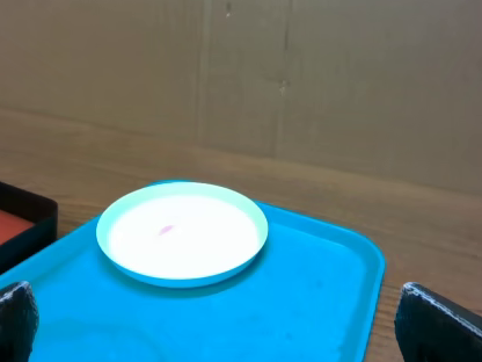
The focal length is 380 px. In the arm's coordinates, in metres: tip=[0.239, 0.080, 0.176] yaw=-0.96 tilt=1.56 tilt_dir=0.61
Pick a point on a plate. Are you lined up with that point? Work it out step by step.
Plate: pixel (183, 233)
Spot straight below the gripper: below the image
Error right in the image ≈ -0.029 m
Error up in the image ≈ 0.279 m
Image right, in the arm's axes = (cos(yaw), sin(yaw)) = (cos(-0.96), sin(-0.96)) = (0.574, -0.819)
Image up, in the arm's axes = (-sin(yaw), cos(yaw)) = (0.819, 0.574)
Move = error right · image right + error up · image up = -0.029 · (0.574, -0.819) + 0.279 · (0.819, 0.574) = (0.212, 0.184) m
Target = tip + move = (0.239, 0.080) + (0.212, 0.184) = (0.451, 0.264) m
Distance to move = √(0.212² + 0.184²) = 0.281 m
Lined up (within 0.02 m)? 0.281 ≥ 0.02, so no
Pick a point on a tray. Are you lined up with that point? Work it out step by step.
Tray: pixel (312, 294)
Spot straight below the gripper: below the image
Error right in the image ≈ 0.097 m
Error up in the image ≈ 0.194 m
Image right, in the arm's axes = (cos(yaw), sin(yaw)) = (cos(-0.96), sin(-0.96)) = (0.574, -0.819)
Image up, in the arm's axes = (-sin(yaw), cos(yaw)) = (0.819, 0.574)
Move = error right · image right + error up · image up = 0.097 · (0.574, -0.819) + 0.194 · (0.819, 0.574) = (0.215, 0.032) m
Target = tip + move = (0.239, 0.080) + (0.215, 0.032) = (0.454, 0.112) m
Distance to move = √(0.215² + 0.032²) = 0.217 m
Lined up (within 0.02 m)? 0.217 ≥ 0.02, so no
